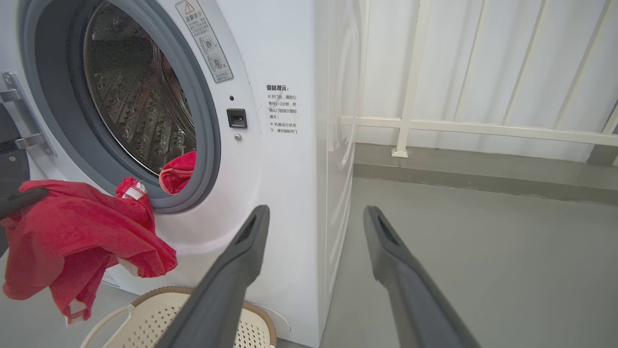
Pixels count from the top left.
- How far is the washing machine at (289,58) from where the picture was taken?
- Its depth is about 0.203 m.
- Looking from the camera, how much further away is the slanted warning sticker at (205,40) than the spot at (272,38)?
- Roughly 0.034 m.
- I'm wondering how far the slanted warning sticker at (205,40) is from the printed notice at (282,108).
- It's about 0.105 m.
